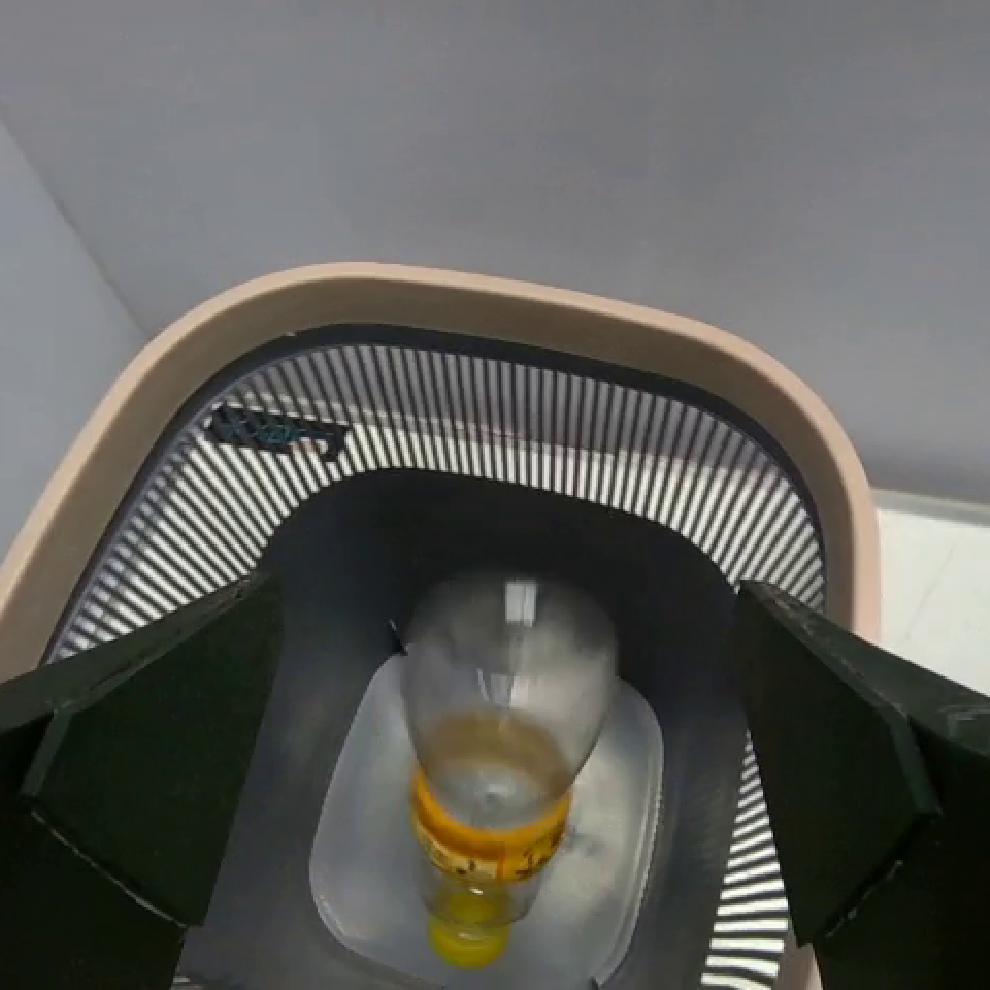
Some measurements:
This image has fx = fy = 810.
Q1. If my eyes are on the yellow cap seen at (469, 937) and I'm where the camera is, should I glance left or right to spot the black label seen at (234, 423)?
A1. left

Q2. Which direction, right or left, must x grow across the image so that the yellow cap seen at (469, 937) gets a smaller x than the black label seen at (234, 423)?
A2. left

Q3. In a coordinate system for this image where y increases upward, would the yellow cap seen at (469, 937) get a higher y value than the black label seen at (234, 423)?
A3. no

